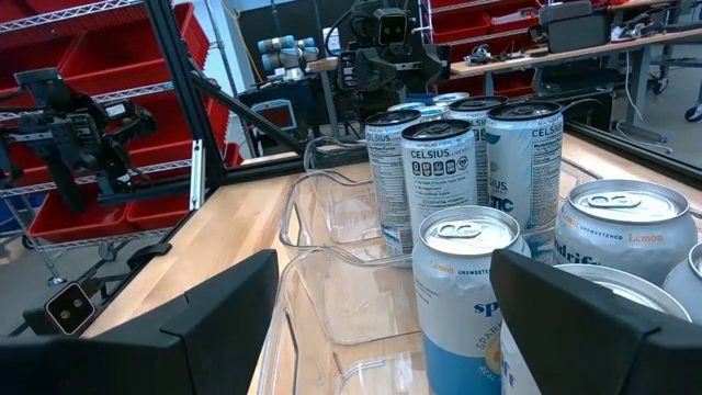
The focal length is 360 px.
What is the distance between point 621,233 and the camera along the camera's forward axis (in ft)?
0.593

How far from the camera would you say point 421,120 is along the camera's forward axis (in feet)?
1.074

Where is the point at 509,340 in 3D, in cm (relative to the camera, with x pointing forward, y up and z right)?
(14.8, -5.9, 6.6)

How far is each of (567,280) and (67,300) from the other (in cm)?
47.0

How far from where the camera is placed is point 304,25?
116.41 inches

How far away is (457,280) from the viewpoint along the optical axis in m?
0.186

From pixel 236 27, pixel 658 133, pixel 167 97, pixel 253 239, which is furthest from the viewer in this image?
pixel 236 27

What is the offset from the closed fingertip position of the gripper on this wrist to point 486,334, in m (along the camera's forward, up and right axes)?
(0.082, -0.054, 0.062)

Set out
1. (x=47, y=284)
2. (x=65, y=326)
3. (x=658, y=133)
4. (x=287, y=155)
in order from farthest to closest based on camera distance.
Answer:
(x=658, y=133) > (x=47, y=284) > (x=287, y=155) > (x=65, y=326)

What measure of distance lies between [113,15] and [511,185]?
218.0cm

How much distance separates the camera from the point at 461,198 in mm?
278

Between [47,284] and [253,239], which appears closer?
[253,239]

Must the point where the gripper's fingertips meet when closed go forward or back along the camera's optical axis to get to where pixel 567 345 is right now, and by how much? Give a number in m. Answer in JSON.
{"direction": "back", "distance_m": 0.035}

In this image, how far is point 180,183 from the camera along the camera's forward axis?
80.3 centimetres

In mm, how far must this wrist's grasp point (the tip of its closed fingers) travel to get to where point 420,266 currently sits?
101

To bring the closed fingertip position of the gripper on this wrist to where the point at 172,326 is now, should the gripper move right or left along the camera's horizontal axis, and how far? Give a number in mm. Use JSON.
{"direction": "left", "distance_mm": 41}

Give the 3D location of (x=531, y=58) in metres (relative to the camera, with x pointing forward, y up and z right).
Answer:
(2.374, 0.949, 1.206)

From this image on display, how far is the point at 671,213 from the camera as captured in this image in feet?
0.600

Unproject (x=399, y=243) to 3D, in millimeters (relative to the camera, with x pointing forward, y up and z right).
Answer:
(368, -45, 49)

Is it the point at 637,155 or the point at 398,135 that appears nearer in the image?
the point at 398,135

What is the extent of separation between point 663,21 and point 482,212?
3.228 metres

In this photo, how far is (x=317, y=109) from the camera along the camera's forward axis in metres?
2.814

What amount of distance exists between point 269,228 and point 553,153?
1.315 ft

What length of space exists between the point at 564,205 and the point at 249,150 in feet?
8.856

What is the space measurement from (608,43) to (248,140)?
8.576 ft

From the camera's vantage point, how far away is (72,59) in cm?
178.3
